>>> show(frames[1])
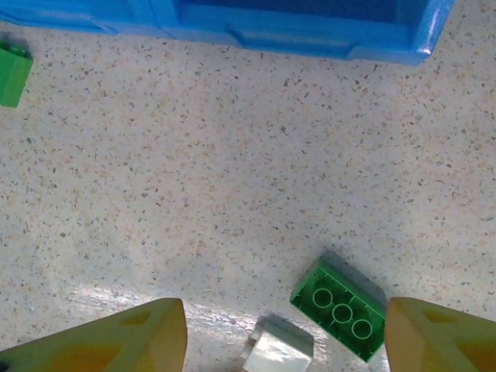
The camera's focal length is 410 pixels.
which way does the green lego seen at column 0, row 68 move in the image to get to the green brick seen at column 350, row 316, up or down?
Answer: down
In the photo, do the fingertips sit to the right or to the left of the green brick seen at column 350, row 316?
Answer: left
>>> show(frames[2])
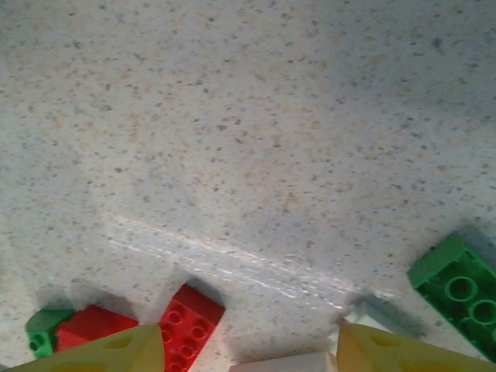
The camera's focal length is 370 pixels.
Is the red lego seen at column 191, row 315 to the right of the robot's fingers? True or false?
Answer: false
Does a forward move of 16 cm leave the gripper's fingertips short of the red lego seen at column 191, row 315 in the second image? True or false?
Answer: false
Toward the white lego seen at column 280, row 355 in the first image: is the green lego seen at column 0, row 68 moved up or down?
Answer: down
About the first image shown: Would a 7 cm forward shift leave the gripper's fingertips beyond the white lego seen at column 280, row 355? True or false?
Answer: false
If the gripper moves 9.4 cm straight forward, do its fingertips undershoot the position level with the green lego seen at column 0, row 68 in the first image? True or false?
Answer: true
